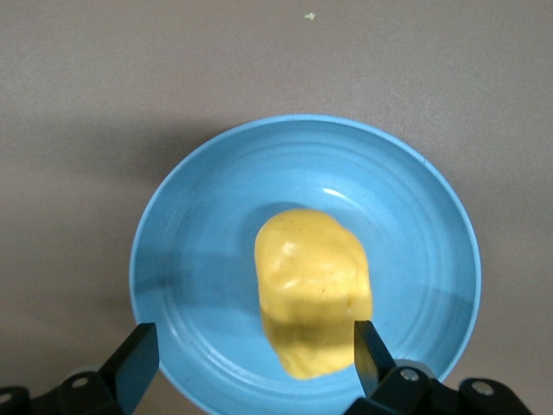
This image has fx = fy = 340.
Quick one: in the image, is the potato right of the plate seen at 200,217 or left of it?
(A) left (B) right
(B) right

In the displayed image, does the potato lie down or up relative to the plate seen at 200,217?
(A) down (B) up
(A) down

